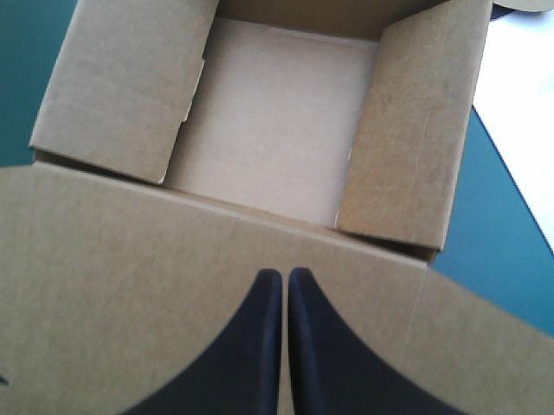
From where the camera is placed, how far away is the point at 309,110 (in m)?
0.381

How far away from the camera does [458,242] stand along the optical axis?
0.356 metres

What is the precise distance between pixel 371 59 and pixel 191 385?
0.362 metres

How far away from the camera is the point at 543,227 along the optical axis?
1.149ft

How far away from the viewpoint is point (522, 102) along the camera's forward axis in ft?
1.232

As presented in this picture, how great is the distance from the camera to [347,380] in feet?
0.223

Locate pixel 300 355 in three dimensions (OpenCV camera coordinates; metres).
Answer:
(0.005, 0.032, 0.082)

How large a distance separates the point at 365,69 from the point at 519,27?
0.147 metres

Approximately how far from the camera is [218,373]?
7.1cm

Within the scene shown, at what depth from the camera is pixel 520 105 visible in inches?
14.78

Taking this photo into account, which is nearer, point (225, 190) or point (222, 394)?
point (222, 394)

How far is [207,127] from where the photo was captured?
39.0 centimetres

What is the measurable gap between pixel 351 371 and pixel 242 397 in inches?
0.76

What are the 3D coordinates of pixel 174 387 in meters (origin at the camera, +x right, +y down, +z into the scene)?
(-0.016, 0.031, 0.066)

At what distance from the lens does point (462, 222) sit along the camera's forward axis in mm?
359

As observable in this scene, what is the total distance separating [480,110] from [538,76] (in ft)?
0.191

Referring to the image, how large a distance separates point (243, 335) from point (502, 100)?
1.229 feet

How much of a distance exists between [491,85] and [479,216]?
120 millimetres

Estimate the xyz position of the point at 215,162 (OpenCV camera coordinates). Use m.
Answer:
(-0.054, -0.022, 0.381)

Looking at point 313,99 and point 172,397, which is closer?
point 172,397
